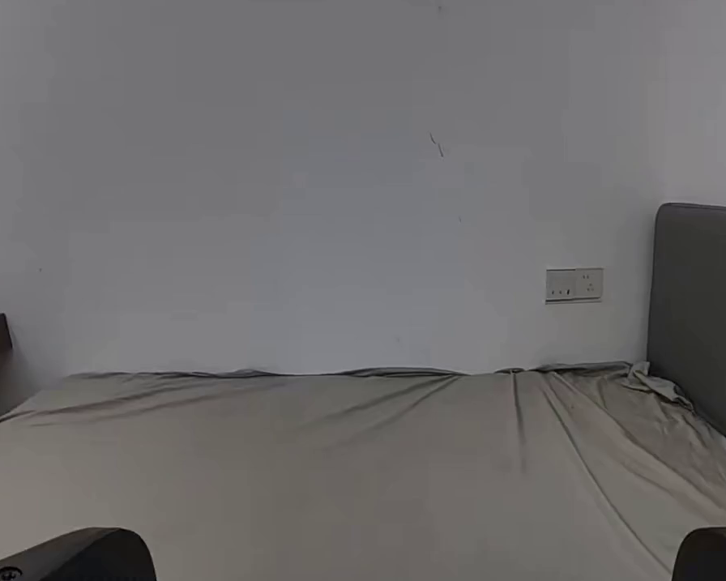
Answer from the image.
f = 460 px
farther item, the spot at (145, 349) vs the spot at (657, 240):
The spot at (145, 349).
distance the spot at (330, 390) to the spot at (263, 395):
0.2 m.
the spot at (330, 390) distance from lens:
1.2 m.
